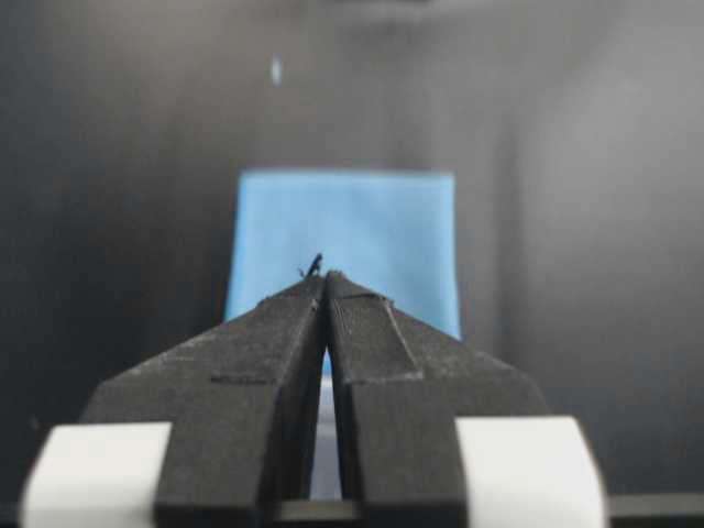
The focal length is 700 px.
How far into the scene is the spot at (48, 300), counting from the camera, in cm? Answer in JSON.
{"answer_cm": 48}
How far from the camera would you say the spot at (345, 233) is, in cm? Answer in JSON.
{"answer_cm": 50}
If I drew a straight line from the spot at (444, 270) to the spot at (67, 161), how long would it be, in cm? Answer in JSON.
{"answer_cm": 30}
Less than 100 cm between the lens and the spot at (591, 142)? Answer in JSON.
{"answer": true}
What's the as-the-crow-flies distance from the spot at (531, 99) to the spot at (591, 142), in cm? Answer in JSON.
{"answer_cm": 6}
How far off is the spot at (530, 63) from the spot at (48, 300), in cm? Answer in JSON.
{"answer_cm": 41}
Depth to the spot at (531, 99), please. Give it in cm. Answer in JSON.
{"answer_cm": 55}
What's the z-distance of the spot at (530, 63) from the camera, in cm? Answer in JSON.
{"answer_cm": 57}
